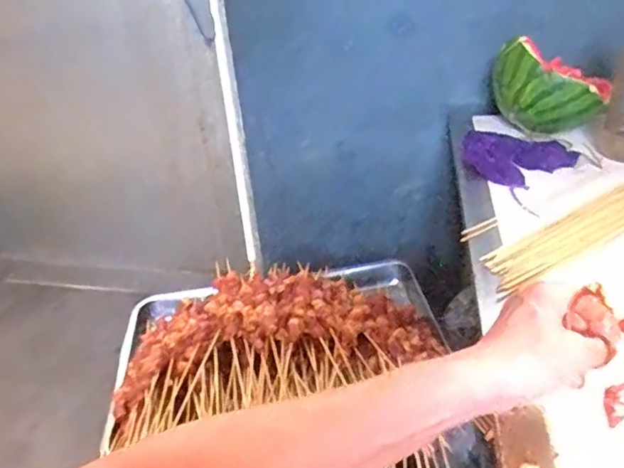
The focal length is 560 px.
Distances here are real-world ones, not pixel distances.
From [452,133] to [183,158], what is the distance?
0.613 metres

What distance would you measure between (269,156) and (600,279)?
746mm

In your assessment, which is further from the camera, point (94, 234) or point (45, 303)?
point (94, 234)

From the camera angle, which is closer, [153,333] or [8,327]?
[153,333]

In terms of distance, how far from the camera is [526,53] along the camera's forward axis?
80.8 centimetres

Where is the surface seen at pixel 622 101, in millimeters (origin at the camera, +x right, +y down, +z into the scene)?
(413, -176, 748)

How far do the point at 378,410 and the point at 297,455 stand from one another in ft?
0.184

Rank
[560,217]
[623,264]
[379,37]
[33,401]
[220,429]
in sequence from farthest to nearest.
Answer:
[33,401] → [379,37] → [560,217] → [623,264] → [220,429]

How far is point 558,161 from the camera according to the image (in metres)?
0.791

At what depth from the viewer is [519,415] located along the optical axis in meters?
0.436

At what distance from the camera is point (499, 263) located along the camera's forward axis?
60.4 centimetres

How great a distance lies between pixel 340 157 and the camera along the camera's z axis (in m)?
1.150

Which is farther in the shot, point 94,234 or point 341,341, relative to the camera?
point 94,234

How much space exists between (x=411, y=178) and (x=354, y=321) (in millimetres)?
479

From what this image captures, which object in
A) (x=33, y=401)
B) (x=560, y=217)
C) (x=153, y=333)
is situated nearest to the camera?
(x=560, y=217)

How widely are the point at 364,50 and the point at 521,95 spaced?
1.167 feet

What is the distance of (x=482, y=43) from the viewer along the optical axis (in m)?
1.031

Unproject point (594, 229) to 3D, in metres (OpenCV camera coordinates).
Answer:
(0.325, -0.005, 0.646)

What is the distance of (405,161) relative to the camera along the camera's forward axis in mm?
1136

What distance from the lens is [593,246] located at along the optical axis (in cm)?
61.7

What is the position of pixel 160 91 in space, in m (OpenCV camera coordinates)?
(-0.363, -0.343, 1.351)

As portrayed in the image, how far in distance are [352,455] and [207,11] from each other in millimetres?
1002

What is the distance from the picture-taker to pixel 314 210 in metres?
1.180
